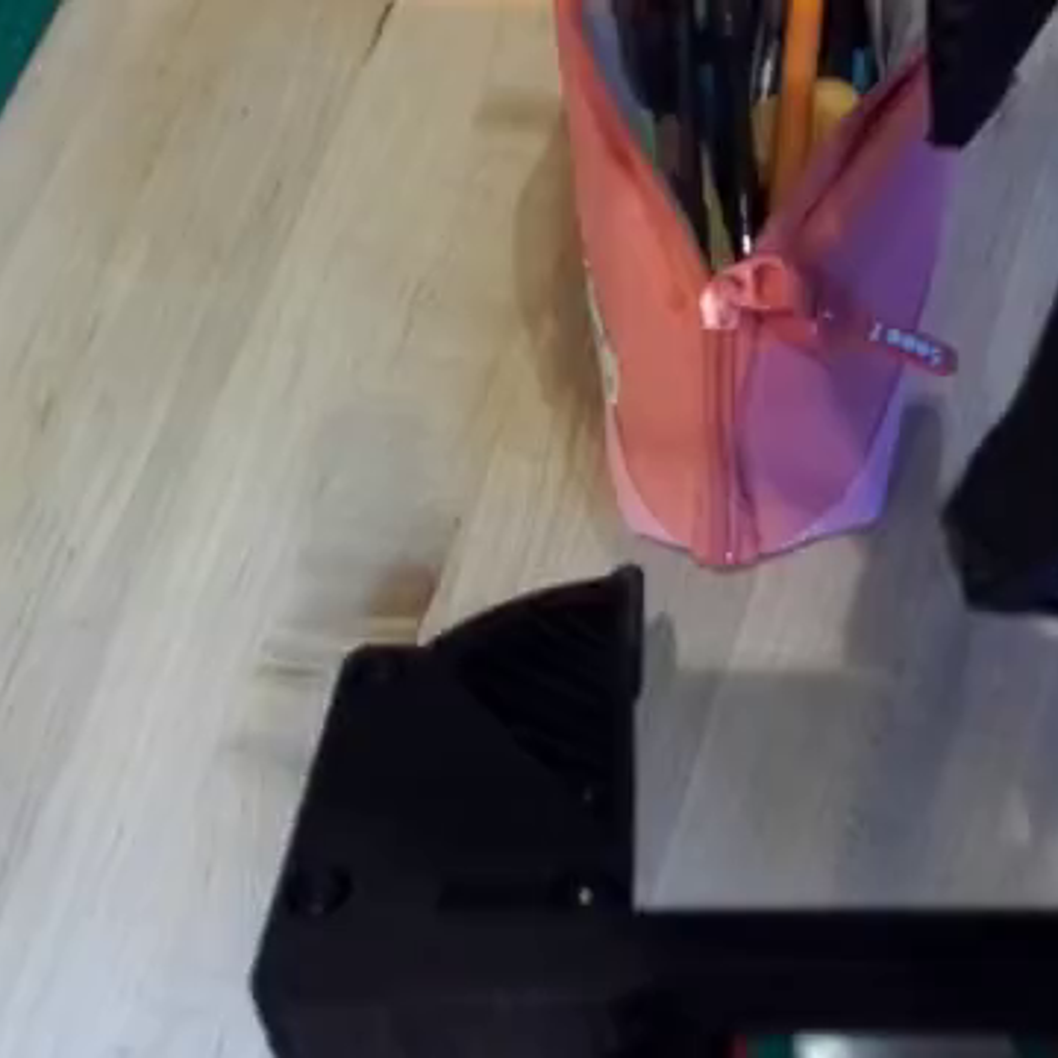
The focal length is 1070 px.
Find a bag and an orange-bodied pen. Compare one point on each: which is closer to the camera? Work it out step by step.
Bag: pixel (759, 354), depth ≈ 24.3 cm
Orange-bodied pen: pixel (792, 101), depth ≈ 30.6 cm
Compare the depths: 24.3 < 30.6
Answer: bag
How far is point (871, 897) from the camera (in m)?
0.30
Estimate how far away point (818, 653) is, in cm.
31.2
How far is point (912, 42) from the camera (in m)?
0.29
